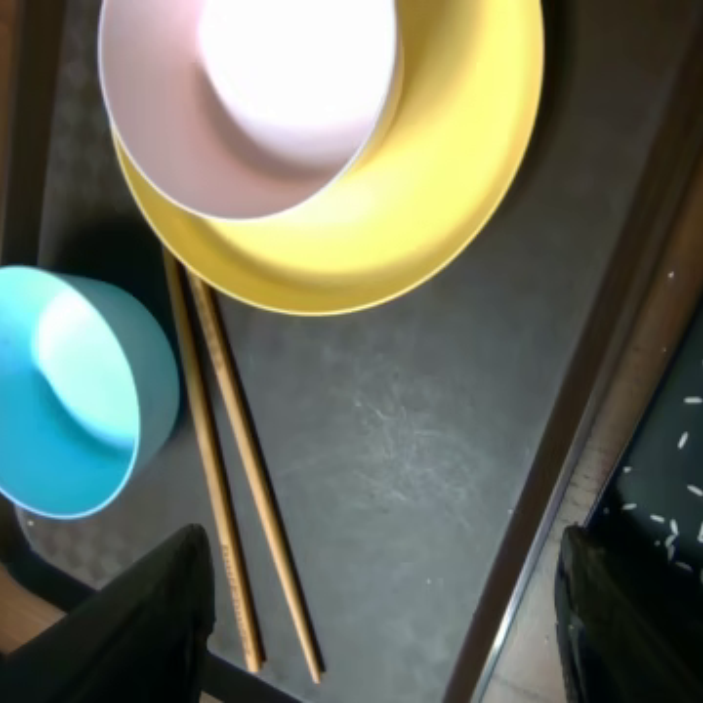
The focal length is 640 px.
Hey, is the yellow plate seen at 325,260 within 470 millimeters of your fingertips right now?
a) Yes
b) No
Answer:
a) Yes
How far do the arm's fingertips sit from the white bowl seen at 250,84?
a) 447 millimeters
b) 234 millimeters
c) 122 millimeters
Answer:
b) 234 millimeters
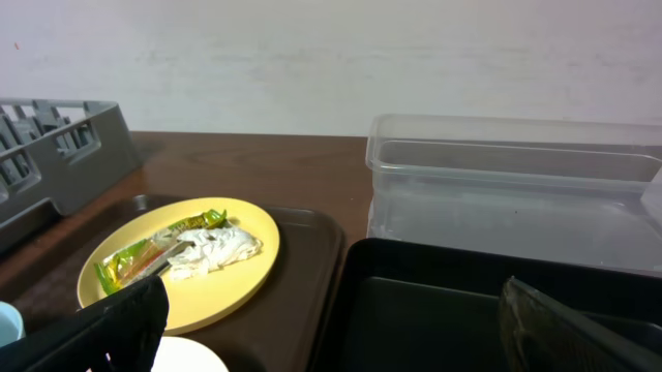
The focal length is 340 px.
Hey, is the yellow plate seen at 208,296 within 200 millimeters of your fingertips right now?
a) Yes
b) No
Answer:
b) No
